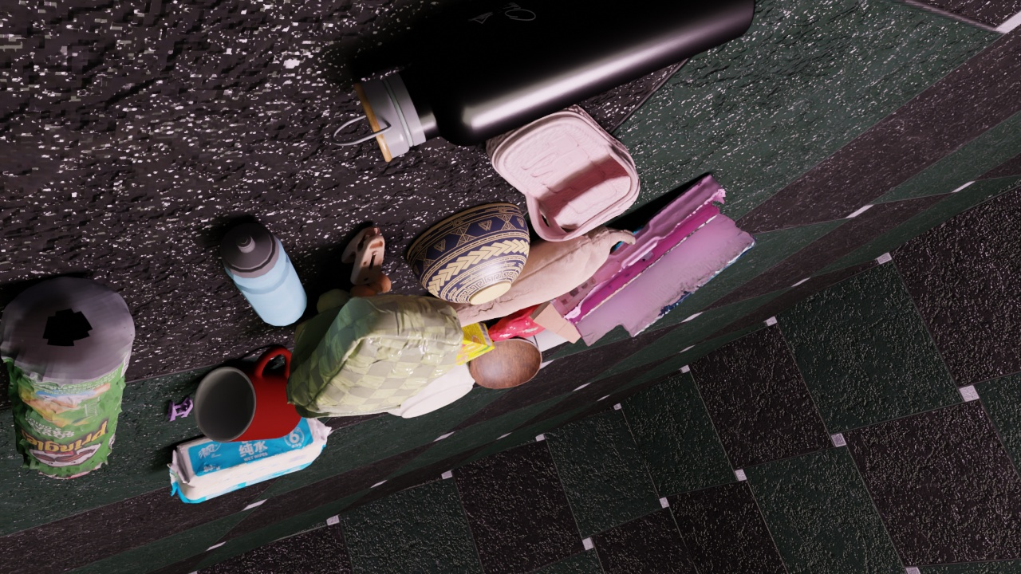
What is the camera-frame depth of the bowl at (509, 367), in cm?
103.2
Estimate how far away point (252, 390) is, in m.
0.704
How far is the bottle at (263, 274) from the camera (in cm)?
52.2
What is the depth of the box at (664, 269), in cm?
84.0
